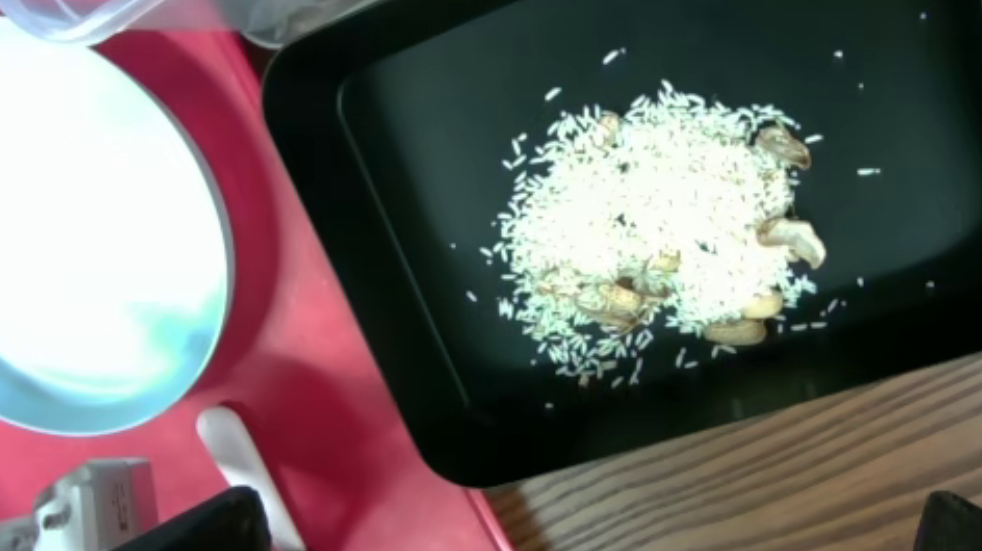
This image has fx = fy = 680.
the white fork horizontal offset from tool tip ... left: 18 cm
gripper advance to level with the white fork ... 19 cm
